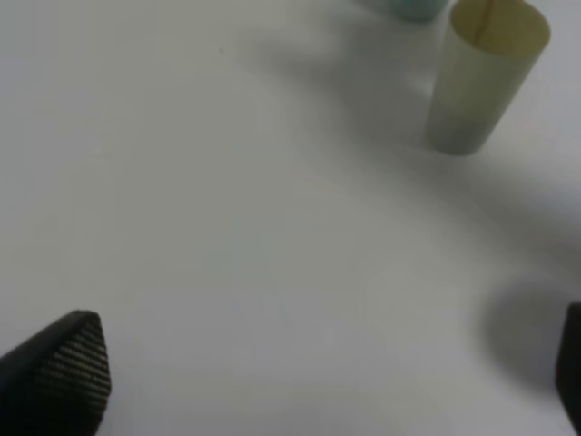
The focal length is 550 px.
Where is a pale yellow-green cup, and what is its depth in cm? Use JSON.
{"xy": [495, 41], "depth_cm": 36.3}
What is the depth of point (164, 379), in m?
0.287
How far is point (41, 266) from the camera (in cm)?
32.9
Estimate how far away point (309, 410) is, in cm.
27.9
